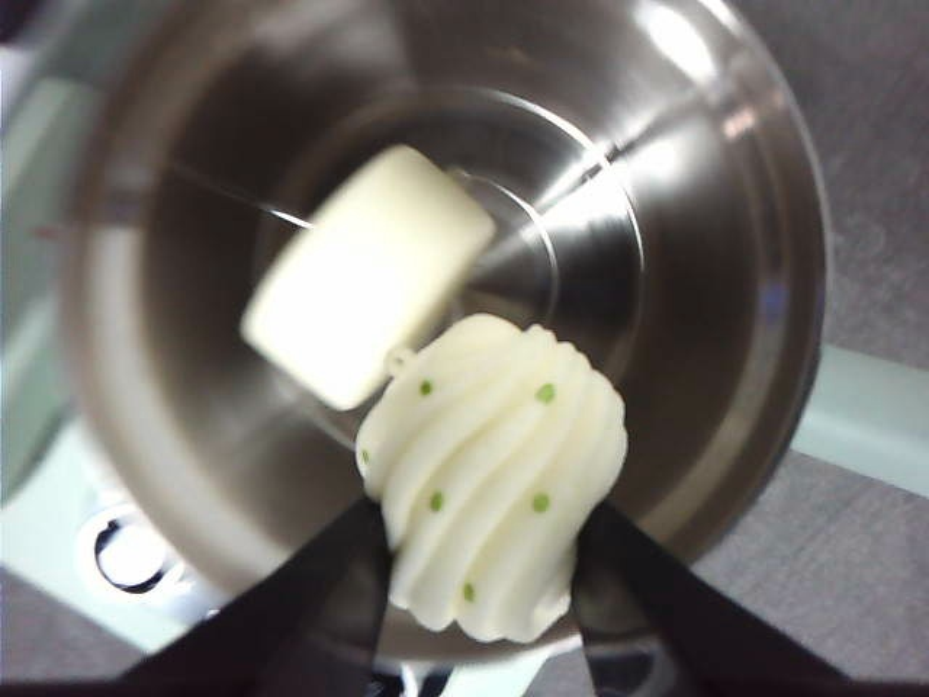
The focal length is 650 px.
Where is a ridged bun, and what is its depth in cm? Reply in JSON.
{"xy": [495, 478], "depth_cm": 10.0}
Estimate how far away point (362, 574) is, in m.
0.097
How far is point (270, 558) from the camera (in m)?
0.141
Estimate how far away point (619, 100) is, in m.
0.144
